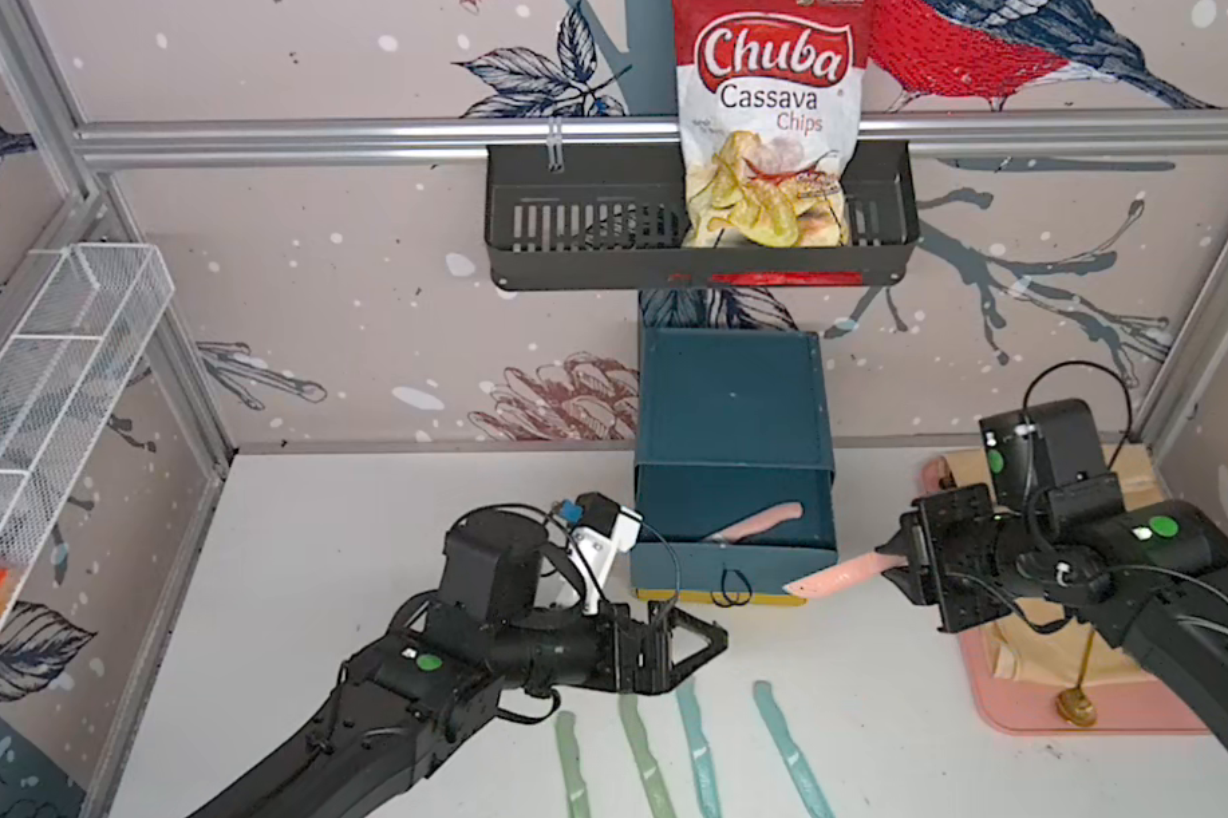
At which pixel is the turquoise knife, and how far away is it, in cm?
(770, 707), 99.1 cm
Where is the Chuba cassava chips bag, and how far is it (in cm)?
(772, 70), 83.5 cm
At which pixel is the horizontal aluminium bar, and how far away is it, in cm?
(91, 126), 94.4 cm
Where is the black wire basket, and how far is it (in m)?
(567, 214), 0.958 m
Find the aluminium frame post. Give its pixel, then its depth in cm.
(38, 67), 87.6 cm
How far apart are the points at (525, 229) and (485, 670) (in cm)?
49.9
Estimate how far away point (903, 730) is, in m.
0.98
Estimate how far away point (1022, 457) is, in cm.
61.5
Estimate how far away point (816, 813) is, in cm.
91.7
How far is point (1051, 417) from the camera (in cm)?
59.4
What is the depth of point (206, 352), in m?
1.18
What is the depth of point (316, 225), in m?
1.07
